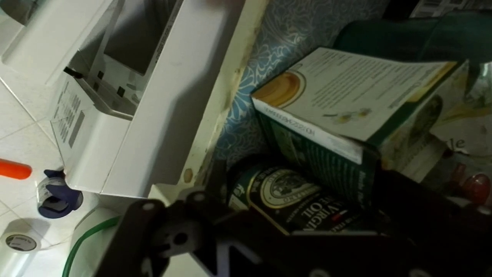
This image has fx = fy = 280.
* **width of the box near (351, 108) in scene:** 4.5 inches.
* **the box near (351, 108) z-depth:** 6.3 inches.
